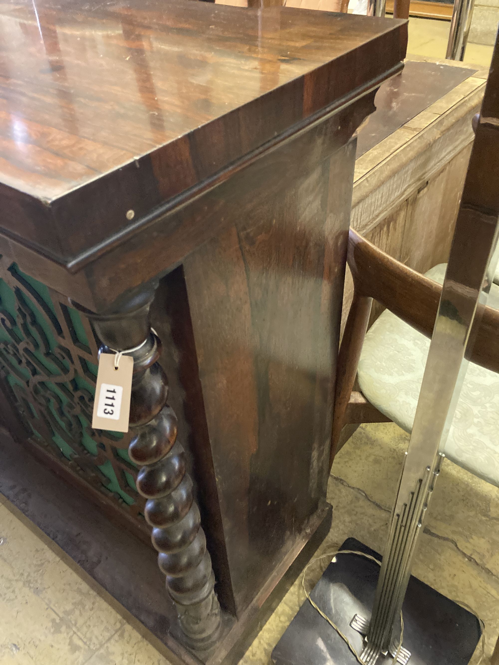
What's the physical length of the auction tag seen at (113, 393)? I make the auction tag seen at (113, 393) about 9.0 cm.
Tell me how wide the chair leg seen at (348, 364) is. About 3.5 cm, judging by the image.
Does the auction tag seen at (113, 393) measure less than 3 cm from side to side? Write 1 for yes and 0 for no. 0
